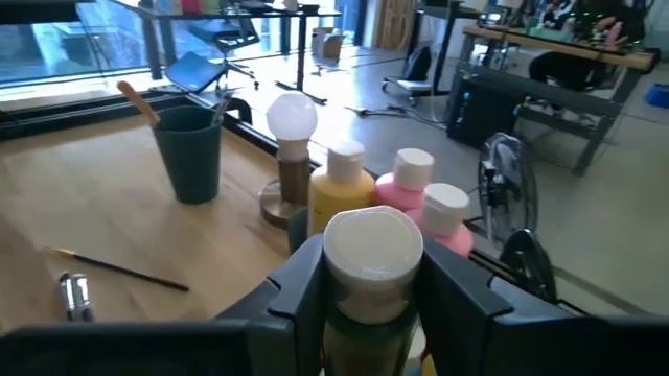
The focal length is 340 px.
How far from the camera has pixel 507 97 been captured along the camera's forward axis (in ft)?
8.311

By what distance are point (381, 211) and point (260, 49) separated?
14.494 ft

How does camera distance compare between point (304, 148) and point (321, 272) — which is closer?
point (321, 272)

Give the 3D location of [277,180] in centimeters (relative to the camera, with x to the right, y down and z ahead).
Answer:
(-8.7, -1.0, 46.3)

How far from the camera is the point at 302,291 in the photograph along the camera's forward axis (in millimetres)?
66

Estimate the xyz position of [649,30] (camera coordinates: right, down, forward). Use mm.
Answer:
(2716, -1382, 2957)

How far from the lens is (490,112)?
8.666 ft

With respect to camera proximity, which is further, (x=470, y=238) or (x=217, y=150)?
(x=217, y=150)

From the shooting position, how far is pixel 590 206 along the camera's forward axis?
2.235 meters

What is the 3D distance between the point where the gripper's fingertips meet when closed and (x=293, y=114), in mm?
275

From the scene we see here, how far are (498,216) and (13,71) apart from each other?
3751 mm

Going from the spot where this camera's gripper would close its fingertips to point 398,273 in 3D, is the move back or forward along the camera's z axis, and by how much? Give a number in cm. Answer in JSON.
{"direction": "back", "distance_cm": 2.6}

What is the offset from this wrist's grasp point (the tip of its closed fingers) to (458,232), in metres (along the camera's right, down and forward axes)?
(0.064, 0.010, 0.105)

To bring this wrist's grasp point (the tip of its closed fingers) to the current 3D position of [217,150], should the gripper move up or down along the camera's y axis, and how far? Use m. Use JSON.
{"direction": "up", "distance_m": 0.064}

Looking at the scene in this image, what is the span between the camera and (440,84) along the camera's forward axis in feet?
11.812

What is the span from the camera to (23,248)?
1.138ft

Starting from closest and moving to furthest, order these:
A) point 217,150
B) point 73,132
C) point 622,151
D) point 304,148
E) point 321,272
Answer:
point 321,272 → point 304,148 → point 217,150 → point 73,132 → point 622,151

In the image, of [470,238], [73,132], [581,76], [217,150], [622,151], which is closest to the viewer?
[470,238]

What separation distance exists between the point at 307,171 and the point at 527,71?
3.228 m

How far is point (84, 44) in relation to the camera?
3.005 meters

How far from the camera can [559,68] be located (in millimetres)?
2646

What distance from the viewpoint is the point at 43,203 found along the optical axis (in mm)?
407

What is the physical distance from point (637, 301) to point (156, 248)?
202.5 centimetres

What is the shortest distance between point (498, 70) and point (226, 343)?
3121 millimetres

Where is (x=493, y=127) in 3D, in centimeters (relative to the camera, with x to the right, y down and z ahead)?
(120.5, -47.1, 266.2)

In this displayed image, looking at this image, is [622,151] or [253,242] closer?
[253,242]

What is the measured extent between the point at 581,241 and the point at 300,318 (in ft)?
7.556
